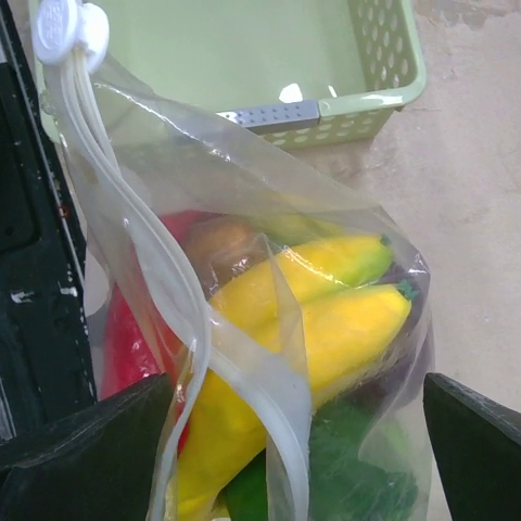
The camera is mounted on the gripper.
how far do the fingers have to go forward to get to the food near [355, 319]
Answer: 2.1 cm
